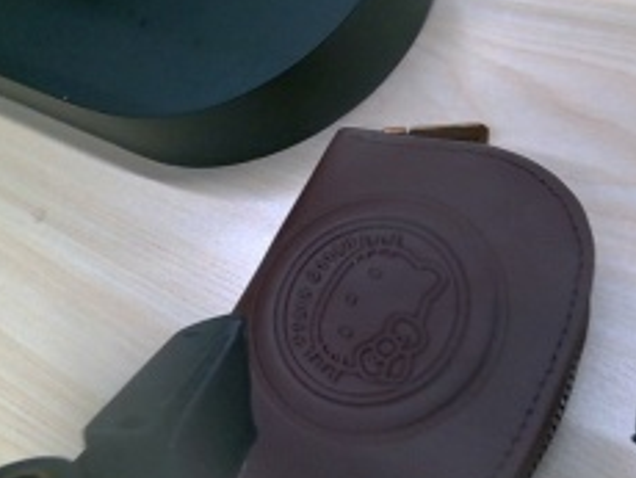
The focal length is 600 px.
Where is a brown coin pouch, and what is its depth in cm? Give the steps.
Pixel: (416, 305)
Endpoints: (255, 279), (552, 427)
Span in pixels = √((552 - 255)² + (427 - 279)²) = 332 px
Real span ≈ 8.2 cm
Depth = focal length · real span / span in pixels = 600 · 8.2 / 332 = 14.8 cm
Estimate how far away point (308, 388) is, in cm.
14.2
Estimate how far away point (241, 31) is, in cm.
22.3
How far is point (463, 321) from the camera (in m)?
0.138
